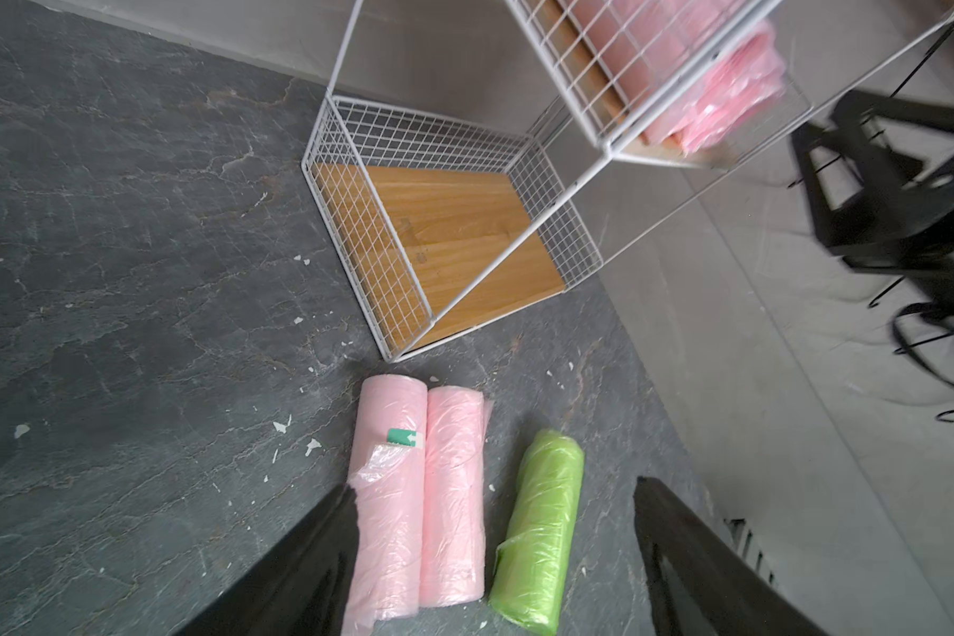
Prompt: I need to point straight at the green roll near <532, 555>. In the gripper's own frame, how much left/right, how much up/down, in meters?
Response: right by 0.026, down by 0.193

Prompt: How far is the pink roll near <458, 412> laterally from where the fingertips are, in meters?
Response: left by 0.031

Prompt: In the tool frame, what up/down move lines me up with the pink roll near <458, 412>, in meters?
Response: down by 0.108

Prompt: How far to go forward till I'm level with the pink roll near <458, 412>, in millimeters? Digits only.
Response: 151

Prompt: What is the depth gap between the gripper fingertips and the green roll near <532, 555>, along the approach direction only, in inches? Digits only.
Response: 3.9

